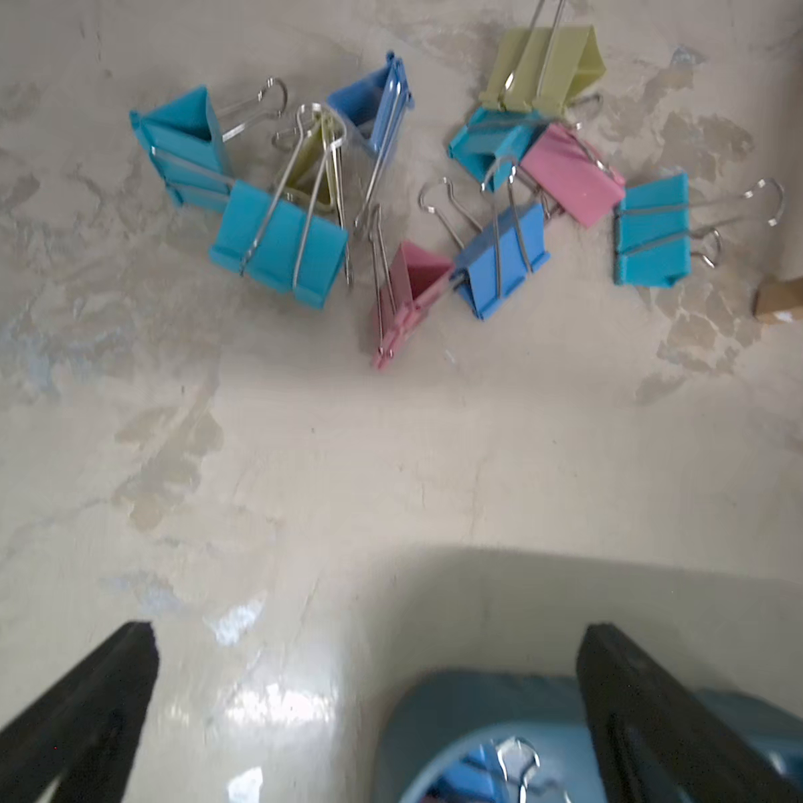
- Work out how far the pink clip at (583, 188) is from the camera's viewpoint.
- ~8.9 inches
- Estimate depth: the blue binder clip at (276, 243).
- ~7.0 inches
- How far are the pink clip at (583, 188) and the blue binder clip at (276, 243) from each other?
- ~6.2 inches
